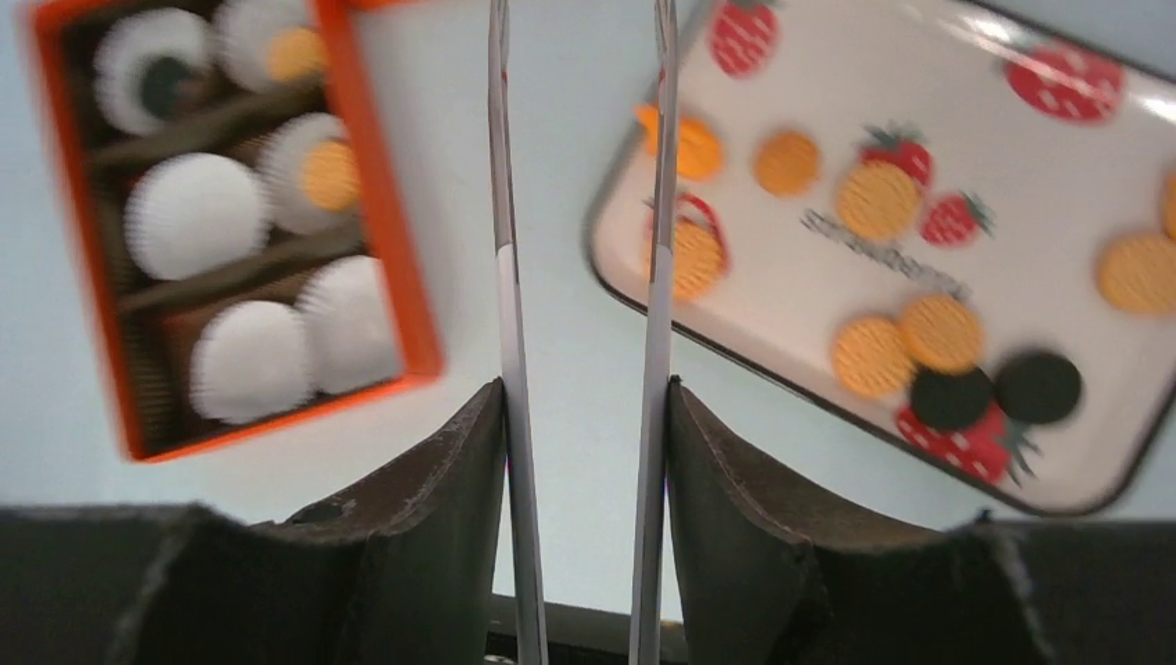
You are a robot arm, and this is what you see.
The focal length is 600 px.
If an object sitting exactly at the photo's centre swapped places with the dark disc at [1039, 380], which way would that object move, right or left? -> Right
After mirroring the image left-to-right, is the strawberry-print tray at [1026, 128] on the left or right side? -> Left
